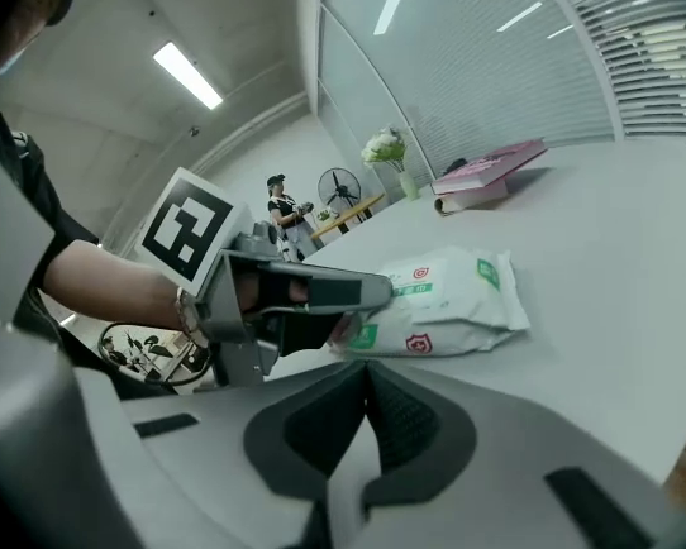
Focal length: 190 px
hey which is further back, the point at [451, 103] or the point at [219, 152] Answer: Of the two, the point at [451, 103] and the point at [219, 152], the farther is the point at [219, 152].
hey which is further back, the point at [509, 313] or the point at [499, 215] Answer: Of the two, the point at [509, 313] and the point at [499, 215], the farther is the point at [499, 215].
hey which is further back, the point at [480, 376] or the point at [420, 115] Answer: Of the two, the point at [480, 376] and the point at [420, 115], the farther is the point at [420, 115].
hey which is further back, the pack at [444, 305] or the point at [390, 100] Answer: Of the two, the pack at [444, 305] and the point at [390, 100], the farther is the point at [390, 100].
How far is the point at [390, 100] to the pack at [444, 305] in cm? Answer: Measured point to point, the point at [390, 100] and the pack at [444, 305] are 154.3 cm apart.
